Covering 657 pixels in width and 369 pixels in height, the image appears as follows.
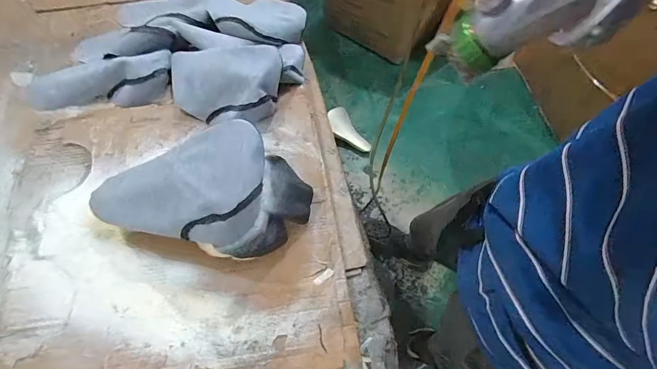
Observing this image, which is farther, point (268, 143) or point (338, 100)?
point (338, 100)

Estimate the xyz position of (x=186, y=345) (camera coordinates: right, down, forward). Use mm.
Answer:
(-217, 247, 555)

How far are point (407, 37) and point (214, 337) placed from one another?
1733 millimetres

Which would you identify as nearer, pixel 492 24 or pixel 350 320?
pixel 492 24

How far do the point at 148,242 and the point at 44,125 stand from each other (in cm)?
39.2

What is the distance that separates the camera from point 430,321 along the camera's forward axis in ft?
4.141

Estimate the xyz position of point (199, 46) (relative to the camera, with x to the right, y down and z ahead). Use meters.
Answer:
(-0.295, -0.317, 0.829)

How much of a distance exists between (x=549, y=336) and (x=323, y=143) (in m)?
0.504

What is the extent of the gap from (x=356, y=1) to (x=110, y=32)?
1.197m

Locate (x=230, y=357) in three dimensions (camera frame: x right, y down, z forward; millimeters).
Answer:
(-149, 265, 552)

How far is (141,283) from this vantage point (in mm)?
596

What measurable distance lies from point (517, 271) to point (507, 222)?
0.175ft

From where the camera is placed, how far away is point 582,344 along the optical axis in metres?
0.345

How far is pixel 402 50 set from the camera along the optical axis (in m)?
1.950

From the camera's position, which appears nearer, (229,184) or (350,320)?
(229,184)

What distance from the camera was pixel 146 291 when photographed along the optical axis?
1.939ft

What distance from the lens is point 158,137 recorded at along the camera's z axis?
715mm

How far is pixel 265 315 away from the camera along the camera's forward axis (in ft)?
1.910

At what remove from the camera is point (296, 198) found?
2.074 ft

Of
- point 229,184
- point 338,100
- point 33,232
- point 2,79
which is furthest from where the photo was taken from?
point 338,100

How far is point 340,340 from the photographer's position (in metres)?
0.573

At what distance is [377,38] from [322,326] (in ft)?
5.578

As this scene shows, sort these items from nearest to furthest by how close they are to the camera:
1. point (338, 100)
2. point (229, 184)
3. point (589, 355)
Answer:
point (589, 355) < point (229, 184) < point (338, 100)
